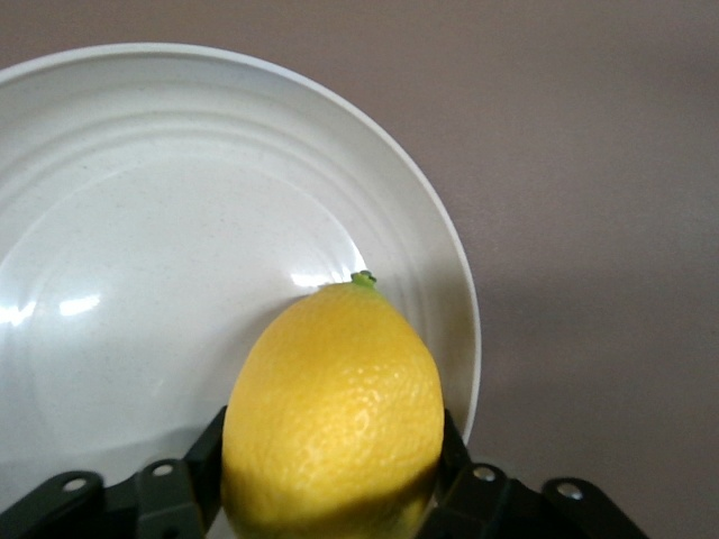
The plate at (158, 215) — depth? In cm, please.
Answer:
14.9 cm
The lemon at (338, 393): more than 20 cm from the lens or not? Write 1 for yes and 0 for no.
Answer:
0
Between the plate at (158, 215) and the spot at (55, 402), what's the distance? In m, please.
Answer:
0.068 m
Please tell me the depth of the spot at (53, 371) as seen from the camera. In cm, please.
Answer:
13.7 cm
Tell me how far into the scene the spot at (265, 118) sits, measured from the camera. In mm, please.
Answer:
154 mm
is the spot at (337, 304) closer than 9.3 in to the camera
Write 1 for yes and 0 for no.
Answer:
1
